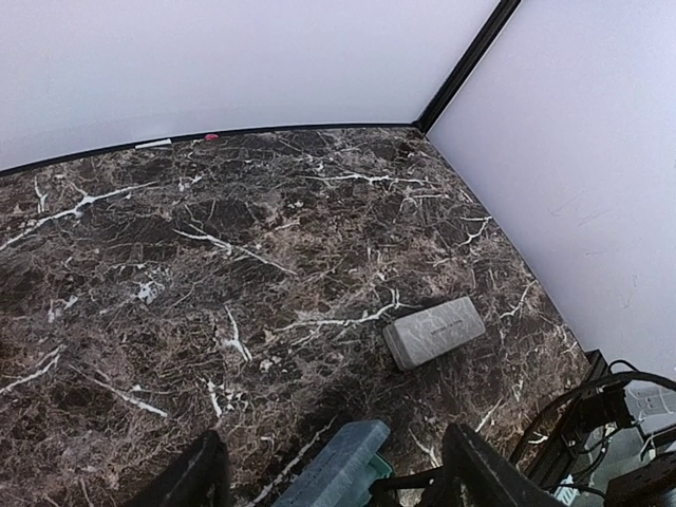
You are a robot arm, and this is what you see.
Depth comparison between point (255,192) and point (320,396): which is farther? Point (255,192).
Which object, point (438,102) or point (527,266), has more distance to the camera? Point (438,102).
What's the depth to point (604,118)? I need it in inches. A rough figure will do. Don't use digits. Twenty-two inches.
